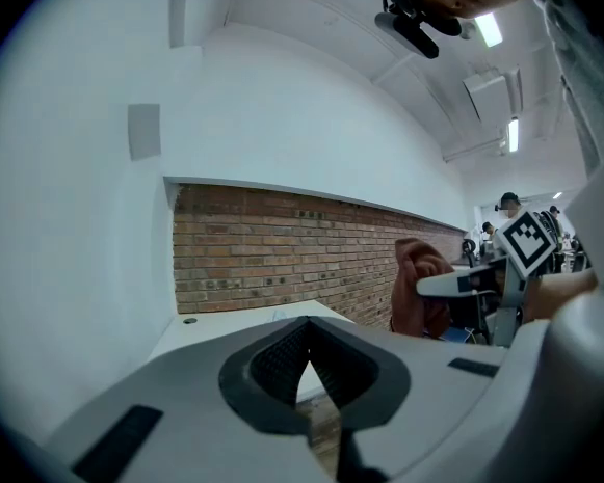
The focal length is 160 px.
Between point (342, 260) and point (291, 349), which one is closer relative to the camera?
point (291, 349)

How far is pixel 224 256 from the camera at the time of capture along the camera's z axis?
0.789m

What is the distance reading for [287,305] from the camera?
0.898 meters

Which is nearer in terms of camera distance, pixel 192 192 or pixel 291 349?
pixel 291 349

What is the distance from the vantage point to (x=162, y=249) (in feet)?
1.929

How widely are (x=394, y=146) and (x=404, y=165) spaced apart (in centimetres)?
22.6

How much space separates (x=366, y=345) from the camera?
0.220ft

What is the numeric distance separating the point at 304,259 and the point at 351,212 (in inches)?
21.40

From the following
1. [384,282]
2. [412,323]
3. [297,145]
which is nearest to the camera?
[412,323]

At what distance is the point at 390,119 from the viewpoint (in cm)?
134.8

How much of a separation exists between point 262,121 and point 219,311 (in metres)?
1.080

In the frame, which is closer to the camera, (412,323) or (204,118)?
(412,323)

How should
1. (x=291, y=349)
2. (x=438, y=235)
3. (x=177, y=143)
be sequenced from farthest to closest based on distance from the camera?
(x=438, y=235) > (x=177, y=143) > (x=291, y=349)

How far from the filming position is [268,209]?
0.908m

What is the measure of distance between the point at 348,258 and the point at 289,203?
58.9 centimetres

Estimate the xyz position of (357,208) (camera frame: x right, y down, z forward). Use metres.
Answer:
(0.445, -0.269, 1.208)

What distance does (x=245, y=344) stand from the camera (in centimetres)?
7.1

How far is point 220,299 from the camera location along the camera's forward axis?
763 mm

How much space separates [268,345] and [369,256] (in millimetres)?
1301

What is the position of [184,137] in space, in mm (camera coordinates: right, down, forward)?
(-578, -501, 577)

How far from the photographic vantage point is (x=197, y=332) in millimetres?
521

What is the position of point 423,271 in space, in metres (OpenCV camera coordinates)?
(0.175, 0.045, 0.191)

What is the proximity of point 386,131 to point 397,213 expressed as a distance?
86.8 cm
